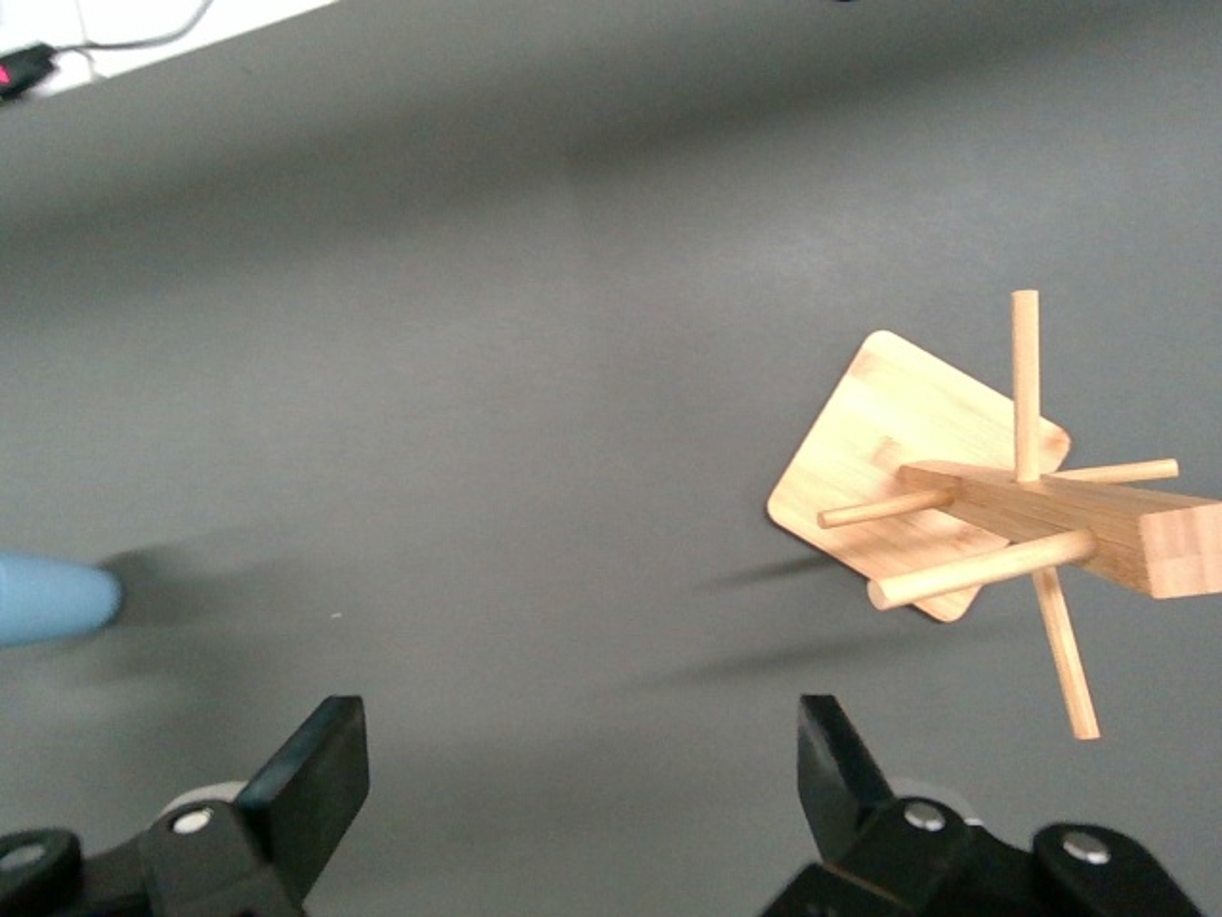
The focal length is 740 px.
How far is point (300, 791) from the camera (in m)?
0.12
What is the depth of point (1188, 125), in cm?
50.5
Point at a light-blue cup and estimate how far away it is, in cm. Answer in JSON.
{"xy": [52, 600], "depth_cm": 55.3}
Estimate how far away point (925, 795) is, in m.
0.55
